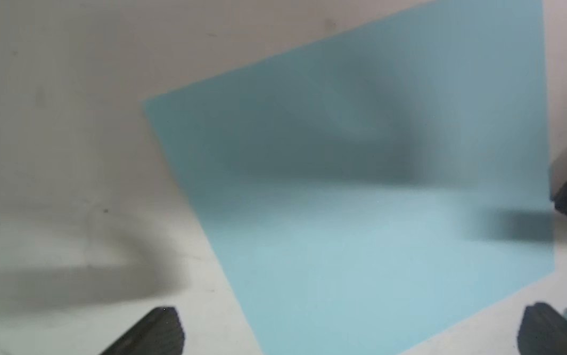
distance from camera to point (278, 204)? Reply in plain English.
Along the camera's viewing axis, point (278, 204) is 113 millimeters out.
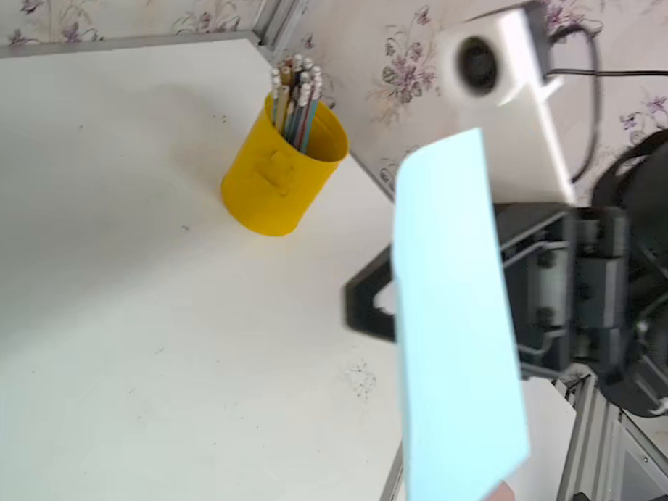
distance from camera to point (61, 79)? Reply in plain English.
Along the camera's viewing axis, point (61, 79) is 541 millimeters out.
